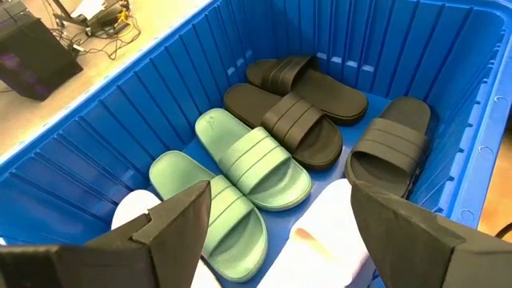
Q: A gripper sweeps horizontally across the image from the left edge to the right edge. Which does it pass first, the dark slide at (306, 133) or the black slide at (385, 159)?
A: the black slide
B: the dark slide
A: B
Q: If someone named the wrong side of the green slide at (260, 168) for the black slide at (385, 159) from the camera's view, which side would a correction say: right or left?
A: left
B: right
A: B
